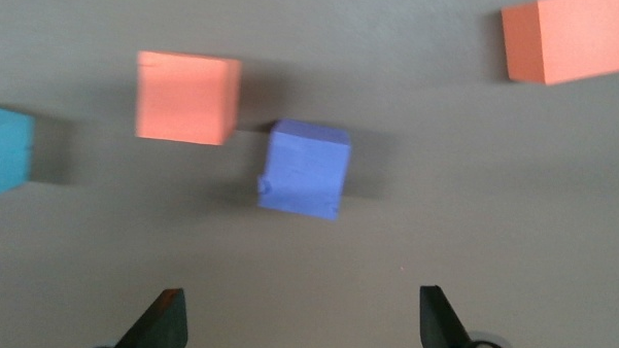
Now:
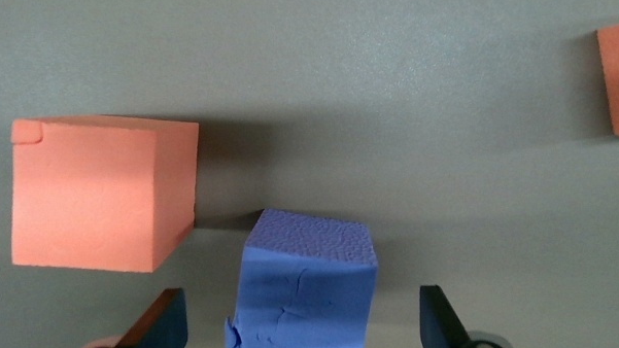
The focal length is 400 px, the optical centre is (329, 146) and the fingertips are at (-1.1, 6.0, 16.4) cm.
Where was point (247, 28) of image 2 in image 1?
out of view
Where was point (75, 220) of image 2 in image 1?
[175, 112]
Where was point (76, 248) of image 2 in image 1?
[175, 128]
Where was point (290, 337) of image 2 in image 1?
[298, 186]
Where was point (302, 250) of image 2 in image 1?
[308, 136]
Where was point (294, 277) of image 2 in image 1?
[303, 151]
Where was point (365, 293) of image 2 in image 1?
[343, 162]
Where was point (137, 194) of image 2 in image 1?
[212, 98]
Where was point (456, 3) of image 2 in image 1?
out of view
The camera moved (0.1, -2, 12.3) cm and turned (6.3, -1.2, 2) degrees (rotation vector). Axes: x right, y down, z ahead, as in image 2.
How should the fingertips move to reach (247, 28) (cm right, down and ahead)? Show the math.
In image 1: out of view, so can't triangulate
Depth by eye ~ 21.3 cm
Right of the camera = (x - centre x) * depth / focal length = (247 - 329) * 21.3 / 400 = -4.4 cm
Down from the camera = (y - centre y) * depth / focal length = (28 - 146) * 21.3 / 400 = -6.3 cm
From the fingertips = (right, down, depth) - fingertips = (-4.4, -6.3, 21.3) - (-1.1, 6.0, 16.4) = (-3.3, -12.3, 4.9) cm
Between the fingers? no
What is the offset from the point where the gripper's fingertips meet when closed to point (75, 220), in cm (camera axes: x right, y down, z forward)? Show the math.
In image 1: (175, 112)
Lens distortion: small
Corrected for the turn = (175, 112) rotated by (-6.3, 1.2, -2) degrees = (185, 161)
Disparity in x = 185 - 75 = 110 px
Pixels from centre = 185 - 329 = -144 px
Depth = (focal length * move right - pixels from centre * move ahead) / disparity = (400 * 0.1 - (-144) * 12.3) / 110 = (40 - (-1771.2)) / 110 = 1811.2 / 110 = 16.5 cm
Right of the camera = (x - centre x) * depth / focal length = (75 - 329) * 16.5 / 400 = -10.5 cm
Down from the camera = (y - centre y) * depth / focal length = (220 - 146) * 16.5 / 400 = 3.1 cm
From the fingertips = (right, down, depth) - fingertips = (-10.5, 3.1, 16.5) - (-1.1, 6.0, 16.4) = (-9.4, -2.9, 0.1) cm
Between the fingers? no
